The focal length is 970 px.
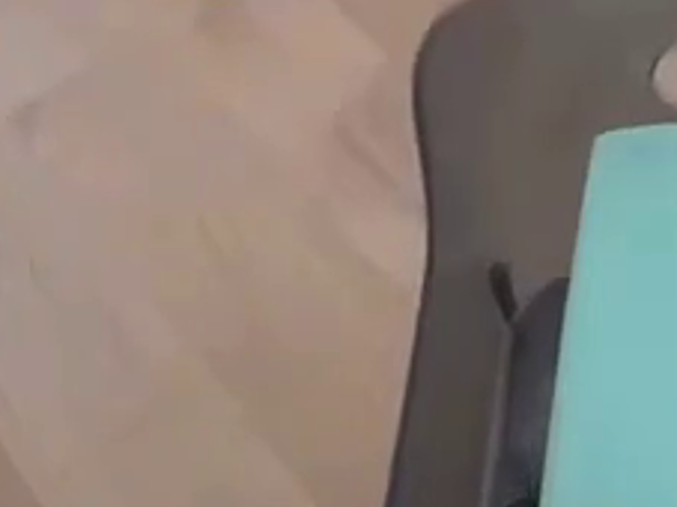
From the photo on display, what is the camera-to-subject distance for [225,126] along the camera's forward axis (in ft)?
0.94

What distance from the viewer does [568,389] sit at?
9.4 centimetres

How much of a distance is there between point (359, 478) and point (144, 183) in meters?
0.11

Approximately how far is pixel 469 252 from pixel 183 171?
85 millimetres

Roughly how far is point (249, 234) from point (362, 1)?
0.275 ft

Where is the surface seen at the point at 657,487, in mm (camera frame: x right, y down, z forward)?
(27, 20, 79)

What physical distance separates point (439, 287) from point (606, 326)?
0.14 m

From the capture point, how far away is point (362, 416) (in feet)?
0.74

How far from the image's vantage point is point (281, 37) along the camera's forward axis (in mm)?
300

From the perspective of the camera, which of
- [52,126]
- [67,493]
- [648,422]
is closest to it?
[648,422]

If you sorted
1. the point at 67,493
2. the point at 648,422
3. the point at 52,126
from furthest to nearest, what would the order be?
the point at 52,126, the point at 67,493, the point at 648,422

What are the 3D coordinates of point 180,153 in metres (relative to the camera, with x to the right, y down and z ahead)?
(-0.040, -0.026, 0.285)

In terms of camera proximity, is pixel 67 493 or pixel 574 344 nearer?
pixel 574 344

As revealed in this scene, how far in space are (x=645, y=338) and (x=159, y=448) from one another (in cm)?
15.9

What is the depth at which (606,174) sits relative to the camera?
138 mm

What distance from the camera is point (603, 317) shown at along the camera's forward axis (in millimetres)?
104

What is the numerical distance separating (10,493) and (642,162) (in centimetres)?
17.0

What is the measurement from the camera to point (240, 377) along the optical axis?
9.47 inches

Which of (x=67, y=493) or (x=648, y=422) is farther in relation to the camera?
(x=67, y=493)

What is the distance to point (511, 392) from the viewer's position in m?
0.21

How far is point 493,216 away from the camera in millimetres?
243

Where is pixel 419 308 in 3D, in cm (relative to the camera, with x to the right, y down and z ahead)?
(2.0, 1.3, 23.7)
